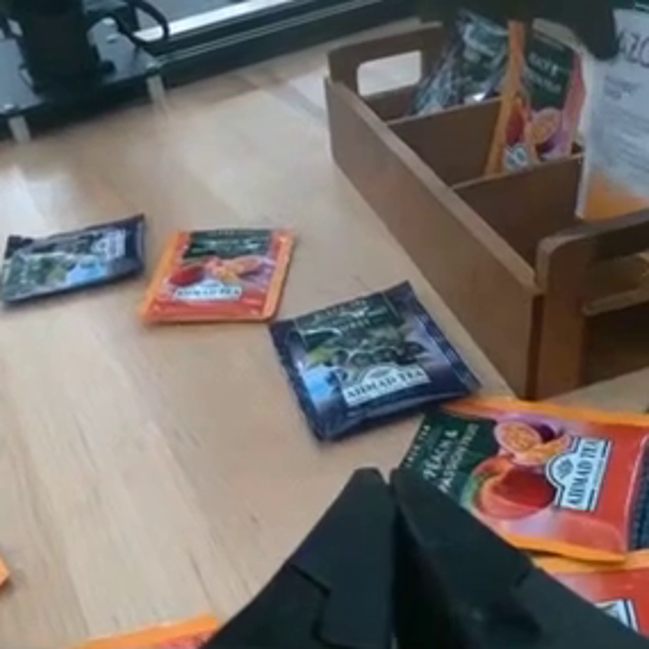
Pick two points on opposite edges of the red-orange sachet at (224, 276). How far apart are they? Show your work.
Actual size: about 6.6 cm
Opposite edges: (153, 276), (285, 276)
Size in pixels = 285 - 153 = 132 px
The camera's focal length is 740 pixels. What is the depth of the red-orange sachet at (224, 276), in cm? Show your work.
Depth = focal length * actual size / size in pixels = 740 * 6.6 / 132 = 37.0 cm
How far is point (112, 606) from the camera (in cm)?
22.6
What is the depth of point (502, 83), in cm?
36.1
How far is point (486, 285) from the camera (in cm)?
27.5
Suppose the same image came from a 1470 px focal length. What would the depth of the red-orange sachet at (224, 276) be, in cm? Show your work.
Depth = focal length * actual size / size in pixels = 1470 * 6.6 / 132 = 73.5 cm
